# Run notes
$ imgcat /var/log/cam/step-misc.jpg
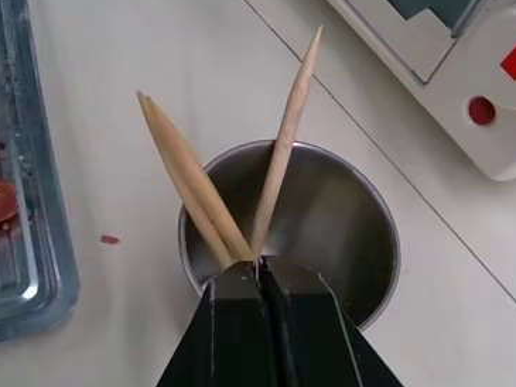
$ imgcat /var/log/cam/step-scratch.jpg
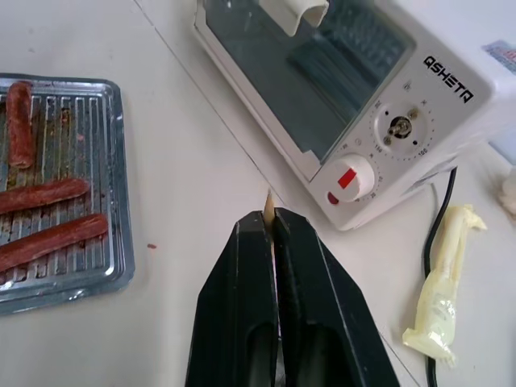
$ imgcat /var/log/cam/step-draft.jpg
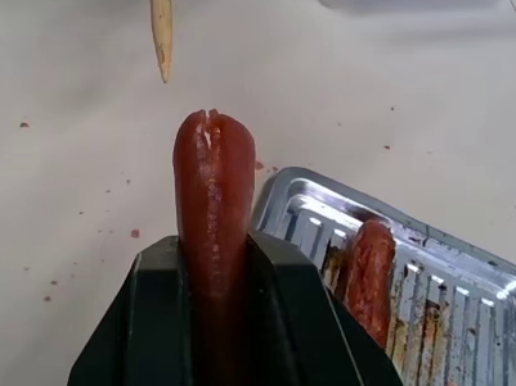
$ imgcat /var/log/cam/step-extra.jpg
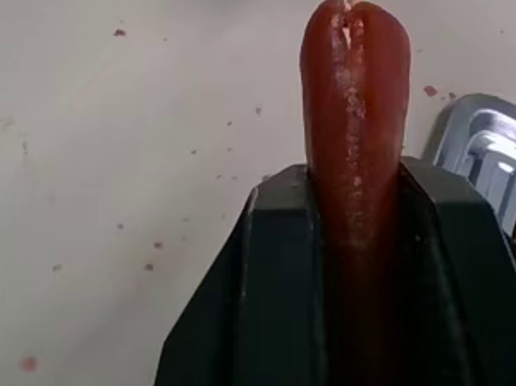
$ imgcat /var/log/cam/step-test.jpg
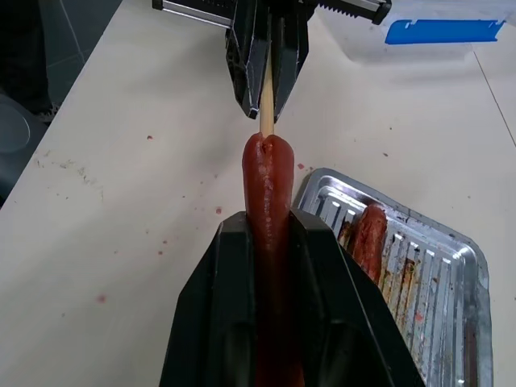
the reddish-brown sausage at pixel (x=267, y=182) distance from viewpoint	0.088 meters
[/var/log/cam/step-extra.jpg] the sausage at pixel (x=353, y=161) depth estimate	0.085 meters
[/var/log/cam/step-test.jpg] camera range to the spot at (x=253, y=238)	0.085 meters
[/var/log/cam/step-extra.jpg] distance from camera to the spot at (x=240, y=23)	0.239 meters
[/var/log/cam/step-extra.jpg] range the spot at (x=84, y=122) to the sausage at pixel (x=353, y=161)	0.145 meters
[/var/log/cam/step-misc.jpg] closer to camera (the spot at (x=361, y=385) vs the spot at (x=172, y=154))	the spot at (x=361, y=385)
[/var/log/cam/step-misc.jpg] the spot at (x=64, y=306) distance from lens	0.204 meters
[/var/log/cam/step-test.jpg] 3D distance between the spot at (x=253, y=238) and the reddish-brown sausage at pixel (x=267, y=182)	0.016 meters
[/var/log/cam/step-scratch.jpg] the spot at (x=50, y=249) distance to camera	0.229 meters
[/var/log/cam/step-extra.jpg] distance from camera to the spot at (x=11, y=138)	0.208 meters
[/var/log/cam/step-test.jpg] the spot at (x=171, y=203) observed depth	0.201 meters
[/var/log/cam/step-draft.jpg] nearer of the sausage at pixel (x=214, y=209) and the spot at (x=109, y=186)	the sausage at pixel (x=214, y=209)
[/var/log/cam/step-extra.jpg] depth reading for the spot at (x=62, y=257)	0.193 meters
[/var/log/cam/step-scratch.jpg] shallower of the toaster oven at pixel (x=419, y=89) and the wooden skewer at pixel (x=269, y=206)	the wooden skewer
